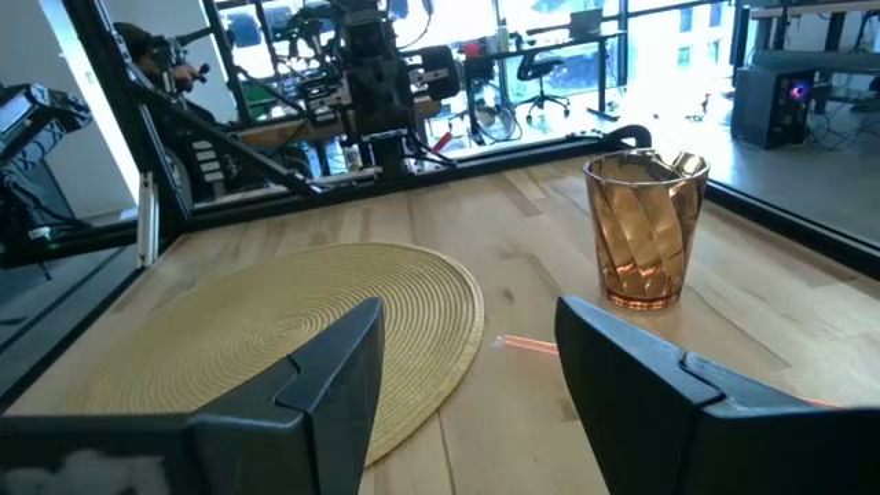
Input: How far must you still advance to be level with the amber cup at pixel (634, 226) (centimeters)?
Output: 22.0 cm
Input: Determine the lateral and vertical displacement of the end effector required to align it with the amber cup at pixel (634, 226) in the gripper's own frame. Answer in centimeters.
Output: 13.5 cm to the right, 4.8 cm down
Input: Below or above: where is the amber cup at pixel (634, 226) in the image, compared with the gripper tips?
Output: above
